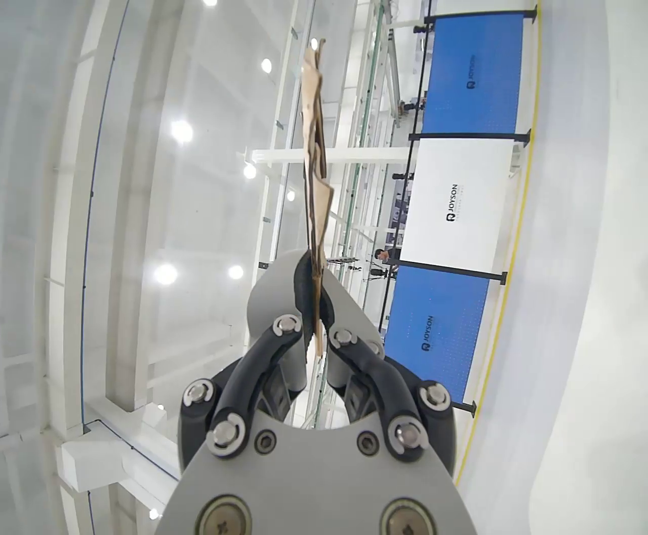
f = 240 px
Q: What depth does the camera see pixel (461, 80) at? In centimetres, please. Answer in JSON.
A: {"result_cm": 238.9}
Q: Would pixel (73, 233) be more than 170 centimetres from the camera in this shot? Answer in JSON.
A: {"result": true}
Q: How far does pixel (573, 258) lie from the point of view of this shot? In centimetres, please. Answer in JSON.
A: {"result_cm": 125.8}
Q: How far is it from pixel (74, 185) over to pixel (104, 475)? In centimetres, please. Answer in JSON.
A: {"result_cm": 533.5}
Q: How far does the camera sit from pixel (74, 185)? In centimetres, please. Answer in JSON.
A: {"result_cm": 384.9}
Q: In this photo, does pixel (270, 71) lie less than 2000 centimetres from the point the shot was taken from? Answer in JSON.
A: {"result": true}
